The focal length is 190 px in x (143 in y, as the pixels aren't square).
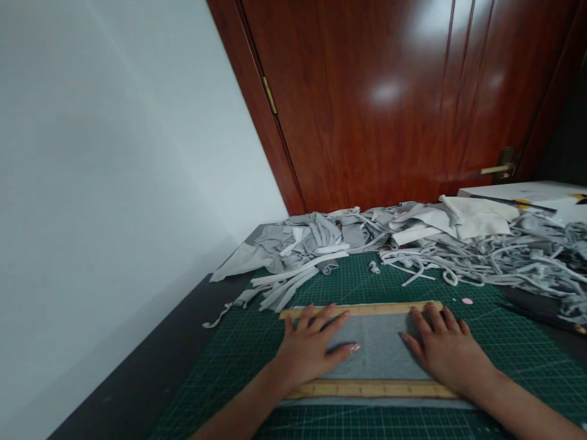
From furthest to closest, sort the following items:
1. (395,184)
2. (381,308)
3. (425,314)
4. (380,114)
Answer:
(395,184) > (380,114) > (381,308) > (425,314)

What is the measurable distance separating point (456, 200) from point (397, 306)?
0.444 meters

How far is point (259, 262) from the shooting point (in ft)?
1.961

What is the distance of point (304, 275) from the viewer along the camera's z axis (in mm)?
508

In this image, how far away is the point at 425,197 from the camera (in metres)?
0.765

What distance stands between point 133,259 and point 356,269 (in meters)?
1.015

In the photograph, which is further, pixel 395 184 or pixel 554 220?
pixel 395 184

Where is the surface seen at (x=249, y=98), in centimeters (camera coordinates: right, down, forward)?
(-14.0, -54.8, 71.0)

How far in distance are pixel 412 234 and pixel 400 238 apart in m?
0.035

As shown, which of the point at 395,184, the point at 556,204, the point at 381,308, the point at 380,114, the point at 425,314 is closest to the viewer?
the point at 425,314

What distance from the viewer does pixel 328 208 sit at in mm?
894

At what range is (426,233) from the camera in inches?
17.85

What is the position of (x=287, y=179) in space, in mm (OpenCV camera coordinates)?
(-18, -231, 849)

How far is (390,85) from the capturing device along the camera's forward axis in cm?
58.9

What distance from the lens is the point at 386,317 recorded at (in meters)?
0.339

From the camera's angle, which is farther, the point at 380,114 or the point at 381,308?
the point at 380,114

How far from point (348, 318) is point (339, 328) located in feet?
0.101

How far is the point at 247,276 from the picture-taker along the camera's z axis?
0.585 meters

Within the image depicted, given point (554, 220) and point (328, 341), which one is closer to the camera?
point (328, 341)

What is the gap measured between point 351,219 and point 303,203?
0.301m

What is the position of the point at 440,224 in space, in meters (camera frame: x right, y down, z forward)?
(0.390, 0.014, 0.442)

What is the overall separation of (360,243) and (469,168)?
2.061 ft

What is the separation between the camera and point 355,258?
53.2cm
